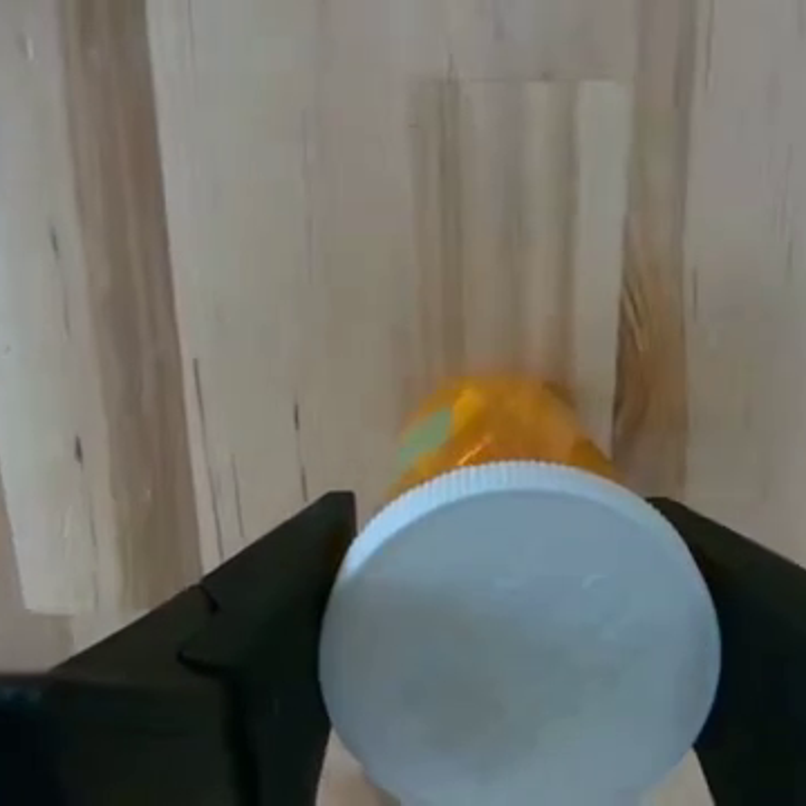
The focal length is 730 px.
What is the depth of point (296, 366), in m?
0.148
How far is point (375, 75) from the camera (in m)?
0.132
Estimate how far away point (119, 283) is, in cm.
14.6
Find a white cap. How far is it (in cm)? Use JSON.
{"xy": [522, 636], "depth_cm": 7.9}
